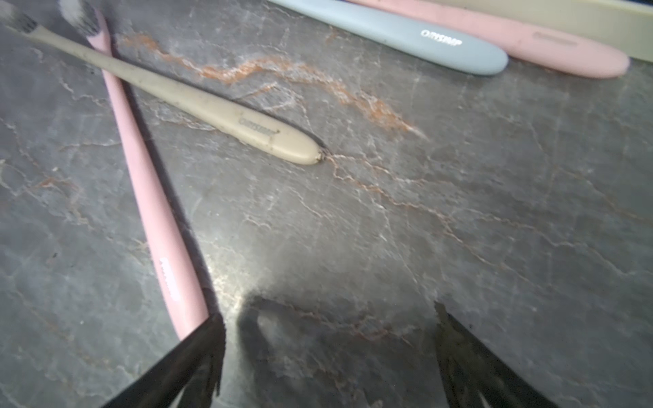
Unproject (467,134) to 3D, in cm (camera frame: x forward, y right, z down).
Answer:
(10.8, 6.6, -2.8)

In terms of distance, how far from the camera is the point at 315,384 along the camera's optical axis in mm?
99

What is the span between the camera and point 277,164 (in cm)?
11.4

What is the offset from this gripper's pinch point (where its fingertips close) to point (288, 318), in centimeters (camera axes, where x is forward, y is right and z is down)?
(0.9, -1.8, 0.0)

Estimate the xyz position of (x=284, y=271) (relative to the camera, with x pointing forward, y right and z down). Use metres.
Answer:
(0.107, -0.020, 0.032)

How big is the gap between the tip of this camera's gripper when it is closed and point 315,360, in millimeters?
18

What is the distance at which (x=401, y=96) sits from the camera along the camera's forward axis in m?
0.113

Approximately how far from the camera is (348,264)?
0.344 ft

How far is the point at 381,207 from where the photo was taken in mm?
107

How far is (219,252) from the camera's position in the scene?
11.1 centimetres

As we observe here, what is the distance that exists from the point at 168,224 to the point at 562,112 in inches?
7.49

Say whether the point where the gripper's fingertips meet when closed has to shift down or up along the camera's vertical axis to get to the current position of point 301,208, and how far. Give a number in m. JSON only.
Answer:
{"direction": "up", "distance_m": 0.046}

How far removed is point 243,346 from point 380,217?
8.3 centimetres

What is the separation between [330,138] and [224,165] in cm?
5.5

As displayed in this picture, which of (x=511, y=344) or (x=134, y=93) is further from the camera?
(x=134, y=93)

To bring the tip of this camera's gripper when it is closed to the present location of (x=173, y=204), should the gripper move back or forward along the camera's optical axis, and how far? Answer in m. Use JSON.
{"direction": "forward", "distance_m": 0.021}

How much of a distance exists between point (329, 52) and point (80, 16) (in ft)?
0.435

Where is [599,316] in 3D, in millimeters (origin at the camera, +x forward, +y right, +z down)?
(94, 112, 45)

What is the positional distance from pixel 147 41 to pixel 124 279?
12.2cm

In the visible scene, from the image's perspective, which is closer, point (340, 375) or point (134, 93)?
point (340, 375)

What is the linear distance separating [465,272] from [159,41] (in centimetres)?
19.4

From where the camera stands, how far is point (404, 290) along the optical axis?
0.332 feet

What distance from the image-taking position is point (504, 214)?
0.334 ft

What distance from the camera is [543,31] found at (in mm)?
103

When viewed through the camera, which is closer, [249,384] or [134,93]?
[249,384]
